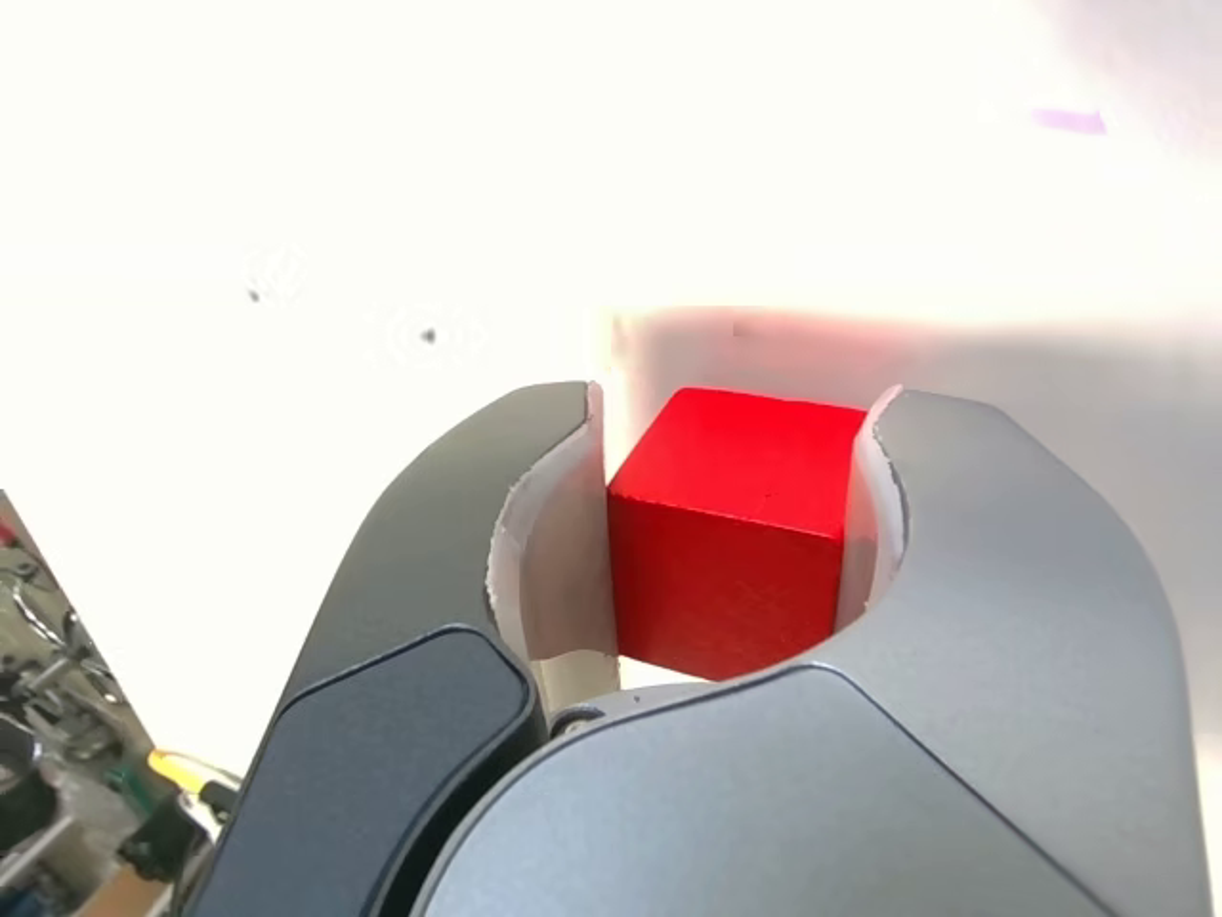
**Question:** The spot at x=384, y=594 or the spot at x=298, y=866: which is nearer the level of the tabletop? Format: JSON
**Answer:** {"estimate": "spot at x=384, y=594"}

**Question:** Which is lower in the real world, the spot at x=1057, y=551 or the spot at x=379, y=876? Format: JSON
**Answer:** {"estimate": "spot at x=1057, y=551"}

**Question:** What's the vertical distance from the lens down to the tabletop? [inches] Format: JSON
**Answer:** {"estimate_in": 5.6}

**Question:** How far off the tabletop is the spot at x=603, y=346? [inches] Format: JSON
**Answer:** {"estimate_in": 0.0}

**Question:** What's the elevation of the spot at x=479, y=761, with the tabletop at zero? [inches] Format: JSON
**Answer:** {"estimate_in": 4.4}

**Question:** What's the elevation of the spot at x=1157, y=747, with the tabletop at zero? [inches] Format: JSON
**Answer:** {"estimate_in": 3.7}

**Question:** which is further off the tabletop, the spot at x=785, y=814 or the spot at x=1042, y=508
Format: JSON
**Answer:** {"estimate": "spot at x=785, y=814"}

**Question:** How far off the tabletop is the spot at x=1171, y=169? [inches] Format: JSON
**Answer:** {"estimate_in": 0.0}

